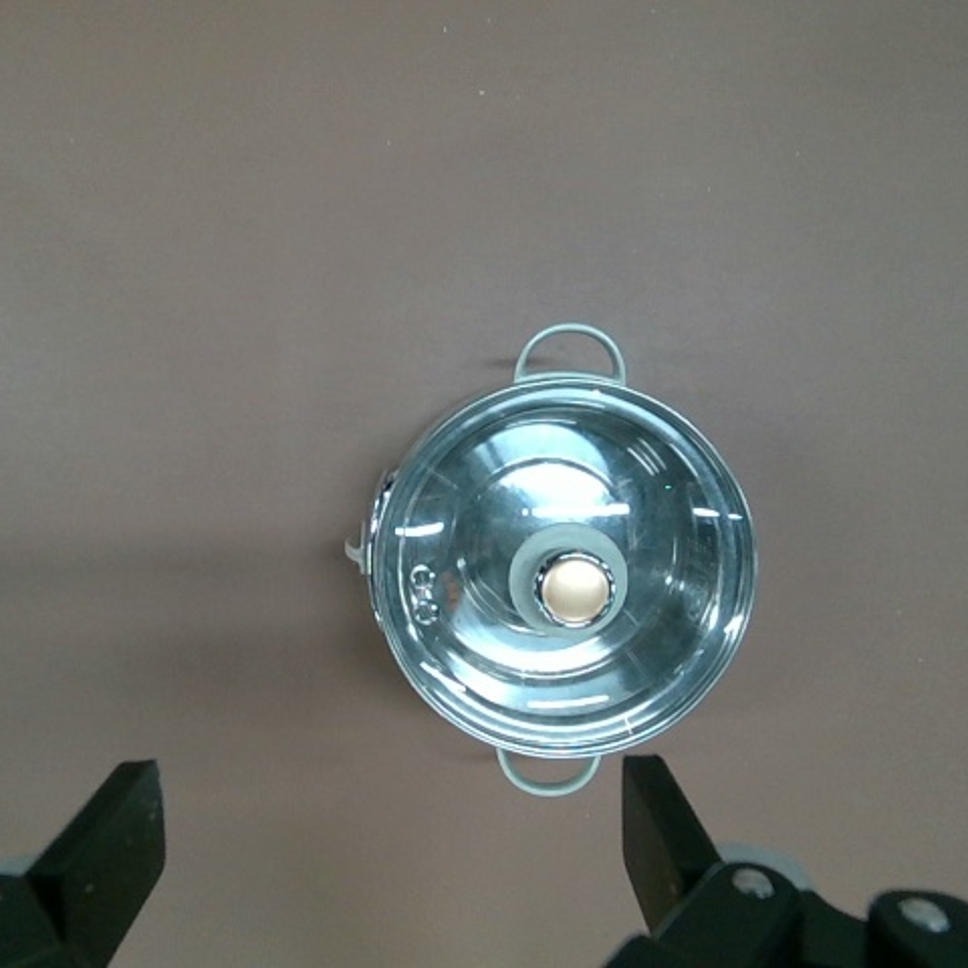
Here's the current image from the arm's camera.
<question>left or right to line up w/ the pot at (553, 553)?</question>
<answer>right</answer>
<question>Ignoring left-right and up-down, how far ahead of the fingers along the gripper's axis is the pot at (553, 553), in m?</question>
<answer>0.295</answer>
